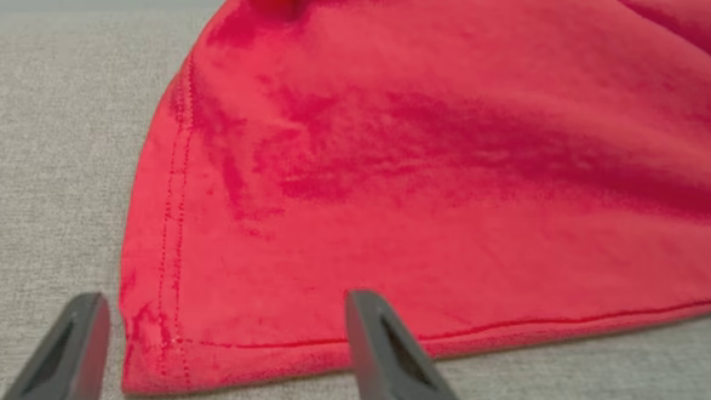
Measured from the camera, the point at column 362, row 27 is 24 cm away.
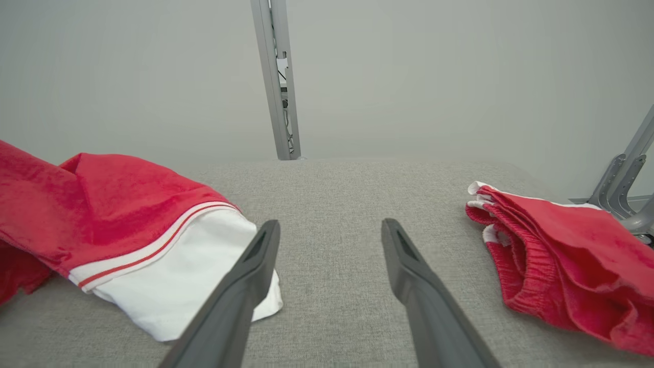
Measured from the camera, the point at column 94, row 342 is 17 cm away.
